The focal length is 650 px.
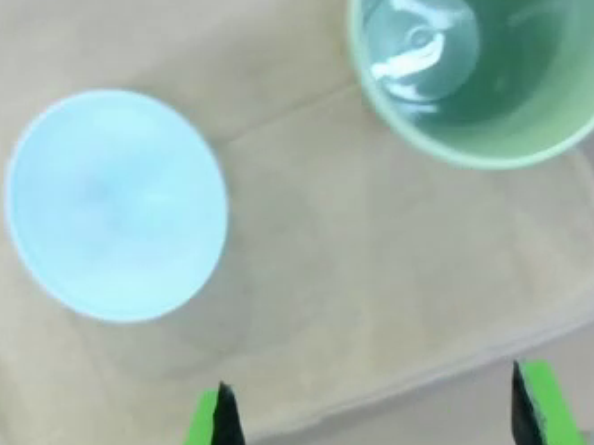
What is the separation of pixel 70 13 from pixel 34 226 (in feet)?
0.362

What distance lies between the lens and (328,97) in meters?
0.328

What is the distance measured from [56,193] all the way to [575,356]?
12.84 inches

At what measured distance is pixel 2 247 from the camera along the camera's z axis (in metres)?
0.344

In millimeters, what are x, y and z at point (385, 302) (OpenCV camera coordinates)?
(49, 46, 361)

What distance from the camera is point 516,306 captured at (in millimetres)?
361

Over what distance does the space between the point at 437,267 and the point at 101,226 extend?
0.182m

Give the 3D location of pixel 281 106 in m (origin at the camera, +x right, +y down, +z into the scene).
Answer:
(-0.008, -0.060, 0.329)

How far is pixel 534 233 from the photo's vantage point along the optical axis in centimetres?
35.1

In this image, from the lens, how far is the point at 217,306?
1.170 feet

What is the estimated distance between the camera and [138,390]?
365 mm

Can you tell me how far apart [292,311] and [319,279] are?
2.4cm

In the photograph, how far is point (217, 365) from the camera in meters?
0.364

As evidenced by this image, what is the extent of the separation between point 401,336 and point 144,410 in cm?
15.7

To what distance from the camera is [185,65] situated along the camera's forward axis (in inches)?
12.64

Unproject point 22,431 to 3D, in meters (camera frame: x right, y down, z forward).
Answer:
(-0.171, 0.133, 0.368)

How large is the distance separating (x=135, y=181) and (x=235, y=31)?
90mm

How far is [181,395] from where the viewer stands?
36.7 centimetres
